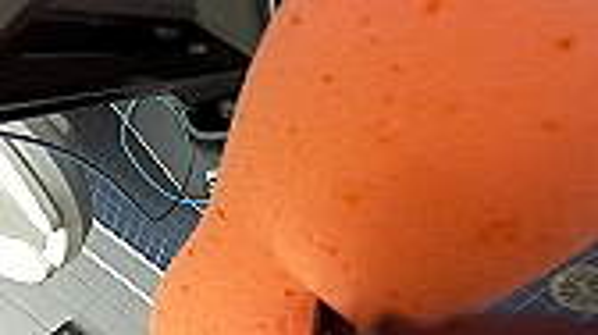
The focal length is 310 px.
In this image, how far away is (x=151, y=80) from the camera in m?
0.217

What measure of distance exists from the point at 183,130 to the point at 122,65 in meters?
0.298

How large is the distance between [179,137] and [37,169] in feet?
0.847

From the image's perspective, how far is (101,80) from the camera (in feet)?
0.592

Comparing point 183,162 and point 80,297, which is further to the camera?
point 80,297

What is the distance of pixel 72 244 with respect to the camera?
0.596 metres

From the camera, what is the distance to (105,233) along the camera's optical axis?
3.605ft

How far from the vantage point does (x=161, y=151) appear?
20.43 inches

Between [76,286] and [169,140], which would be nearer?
[169,140]

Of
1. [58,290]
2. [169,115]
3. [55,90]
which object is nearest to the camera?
[55,90]

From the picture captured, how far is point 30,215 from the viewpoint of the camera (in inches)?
21.81

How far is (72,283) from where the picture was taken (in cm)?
99.2

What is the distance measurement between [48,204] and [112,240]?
629 mm

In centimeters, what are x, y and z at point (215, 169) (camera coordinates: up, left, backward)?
(0.2, 11.8, -48.8)

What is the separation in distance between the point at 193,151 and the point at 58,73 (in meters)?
0.334

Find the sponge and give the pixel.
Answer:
(400, 162)

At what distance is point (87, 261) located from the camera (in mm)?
1032

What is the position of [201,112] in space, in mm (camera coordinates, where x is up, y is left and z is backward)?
(84, 130, -452)
